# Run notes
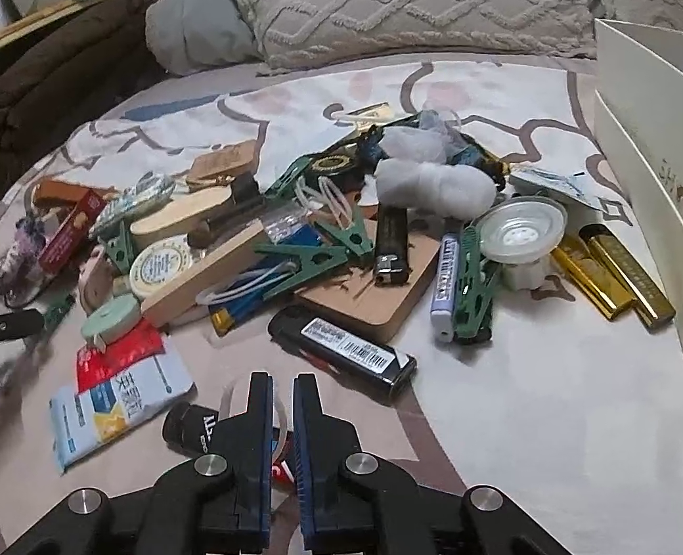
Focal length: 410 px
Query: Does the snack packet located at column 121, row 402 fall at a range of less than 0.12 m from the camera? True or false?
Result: False.
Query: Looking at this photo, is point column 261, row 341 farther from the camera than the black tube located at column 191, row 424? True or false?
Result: True.
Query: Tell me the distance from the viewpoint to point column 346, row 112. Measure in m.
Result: Approx. 0.409 m.
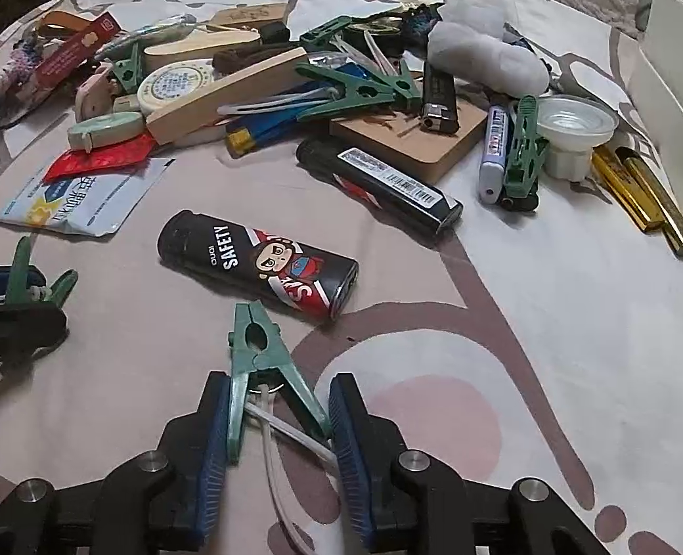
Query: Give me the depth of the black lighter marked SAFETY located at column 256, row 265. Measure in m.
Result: Approx. 0.138 m.
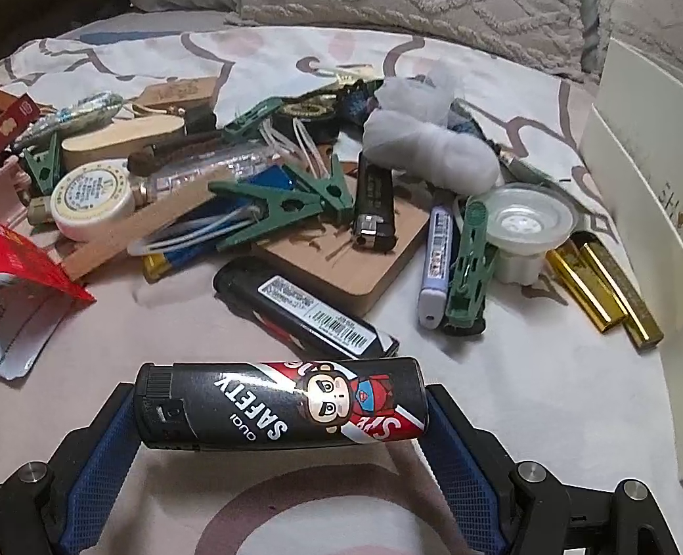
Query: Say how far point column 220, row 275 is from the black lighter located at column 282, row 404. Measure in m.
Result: Approx. 0.085 m.
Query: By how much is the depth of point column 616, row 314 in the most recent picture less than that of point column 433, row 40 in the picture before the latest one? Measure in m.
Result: 0.031 m.
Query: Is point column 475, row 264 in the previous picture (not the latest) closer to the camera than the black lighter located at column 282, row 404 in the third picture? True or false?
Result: False.
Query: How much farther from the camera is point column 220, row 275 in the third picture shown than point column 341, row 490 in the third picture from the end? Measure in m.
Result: 0.095 m.
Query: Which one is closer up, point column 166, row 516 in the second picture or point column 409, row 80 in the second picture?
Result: Point column 166, row 516 in the second picture.
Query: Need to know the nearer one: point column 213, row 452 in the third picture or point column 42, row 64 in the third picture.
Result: Point column 213, row 452 in the third picture.
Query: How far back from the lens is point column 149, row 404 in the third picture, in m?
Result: Approx. 0.093 m.
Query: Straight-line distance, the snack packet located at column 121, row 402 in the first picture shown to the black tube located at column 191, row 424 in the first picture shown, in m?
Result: Approx. 0.053 m.
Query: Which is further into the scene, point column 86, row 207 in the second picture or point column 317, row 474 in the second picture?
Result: Point column 86, row 207 in the second picture.
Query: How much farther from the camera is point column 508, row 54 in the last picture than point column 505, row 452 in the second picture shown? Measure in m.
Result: 0.484 m.
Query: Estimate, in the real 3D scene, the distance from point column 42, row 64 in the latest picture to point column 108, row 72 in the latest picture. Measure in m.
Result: Approx. 0.144 m.
